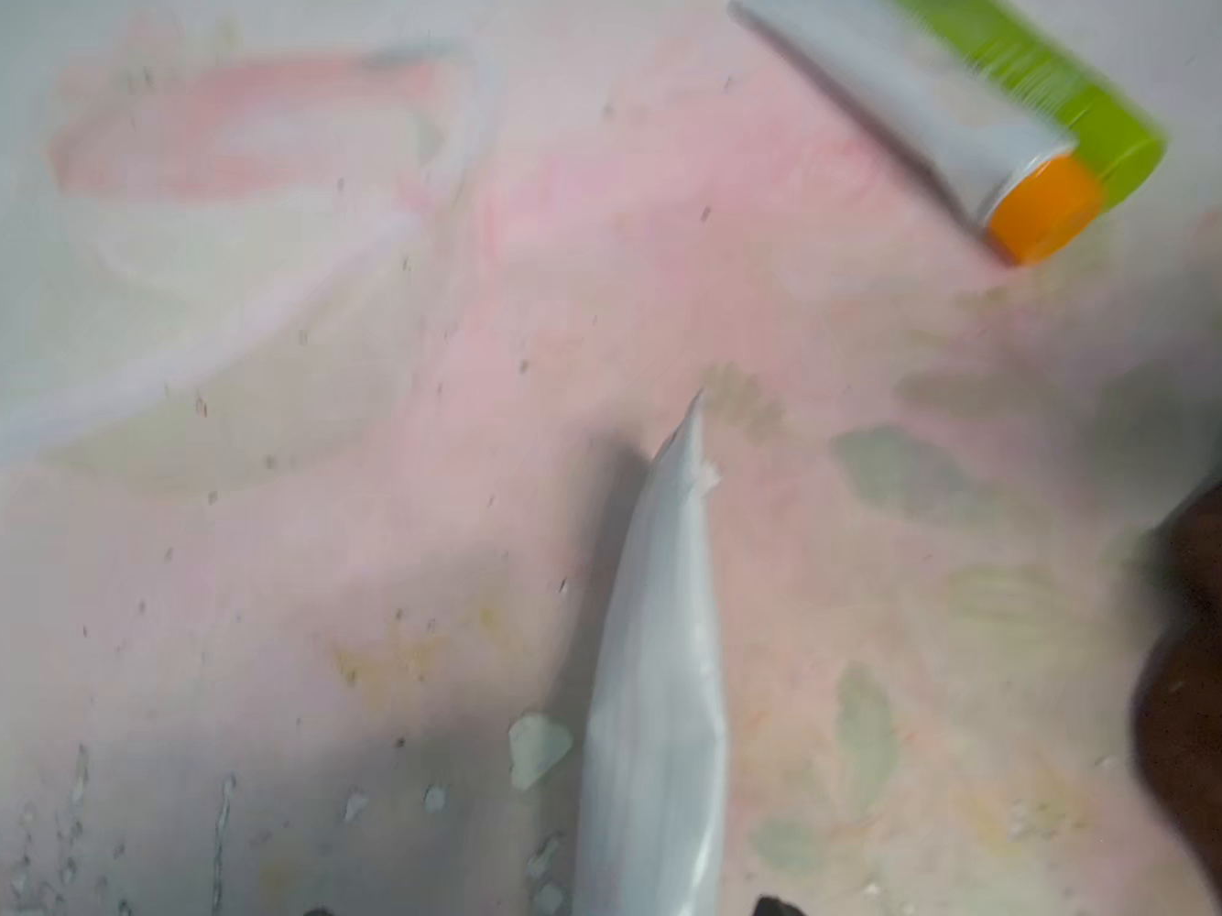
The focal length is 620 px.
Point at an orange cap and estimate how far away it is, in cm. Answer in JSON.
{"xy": [1052, 204], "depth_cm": 20.7}
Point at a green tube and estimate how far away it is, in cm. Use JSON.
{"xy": [1034, 71], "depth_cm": 22.5}
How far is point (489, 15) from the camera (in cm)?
27.2
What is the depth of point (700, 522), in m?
0.169
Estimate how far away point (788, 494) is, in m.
0.202
